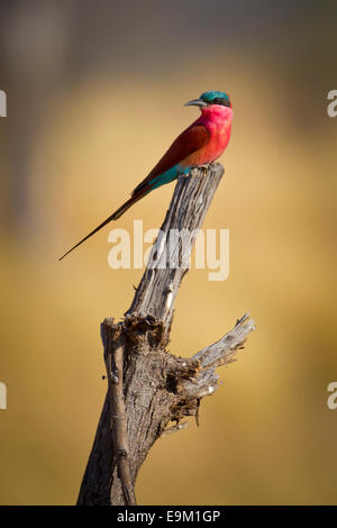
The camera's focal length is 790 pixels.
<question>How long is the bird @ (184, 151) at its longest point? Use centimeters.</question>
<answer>approx. 35.1 cm</answer>
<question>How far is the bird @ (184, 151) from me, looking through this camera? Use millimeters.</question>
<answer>approx. 1188 mm</answer>
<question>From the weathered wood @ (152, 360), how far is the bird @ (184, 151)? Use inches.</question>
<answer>approx. 15.0 in</answer>
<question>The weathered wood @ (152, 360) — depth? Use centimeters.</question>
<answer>approx. 94.1 cm</answer>
